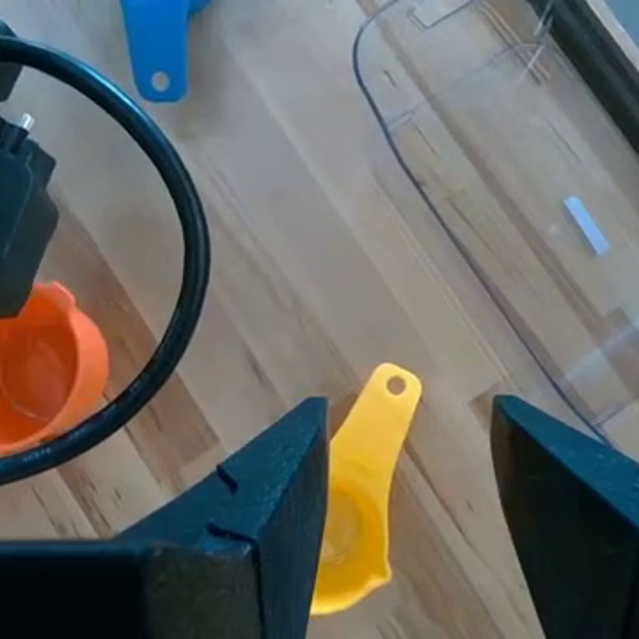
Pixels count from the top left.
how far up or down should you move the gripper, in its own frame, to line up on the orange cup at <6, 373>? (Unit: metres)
Go 0.091 m down.
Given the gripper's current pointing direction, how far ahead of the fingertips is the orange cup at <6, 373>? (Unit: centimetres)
Roughly 20.6 cm ahead of the tips.
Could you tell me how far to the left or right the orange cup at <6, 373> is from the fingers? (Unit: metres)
0.220 m to the left, roughly.
